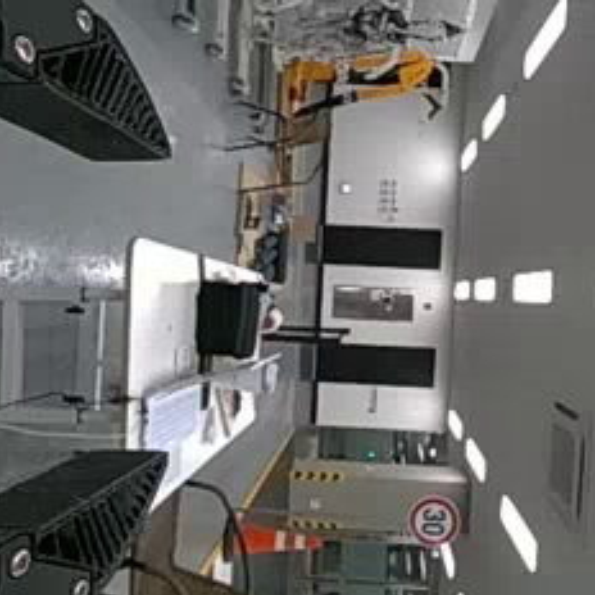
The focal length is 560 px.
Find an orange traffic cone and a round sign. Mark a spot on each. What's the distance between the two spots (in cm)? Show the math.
Orange traffic cone: pixel (265, 539), depth ≈ 465.5 cm
Round sign: pixel (432, 519), depth ≈ 508.1 cm
Offset across the image ≈ 145.0 cm
Depth offset = 508.1 − 465.5 = 42.6 cm
Total distance = √(offset across the image² + depth offset²) = √(145.0² + 42.6²) = 151.1 cm
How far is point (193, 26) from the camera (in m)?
3.274
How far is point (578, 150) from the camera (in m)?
4.284
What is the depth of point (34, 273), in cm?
197.9
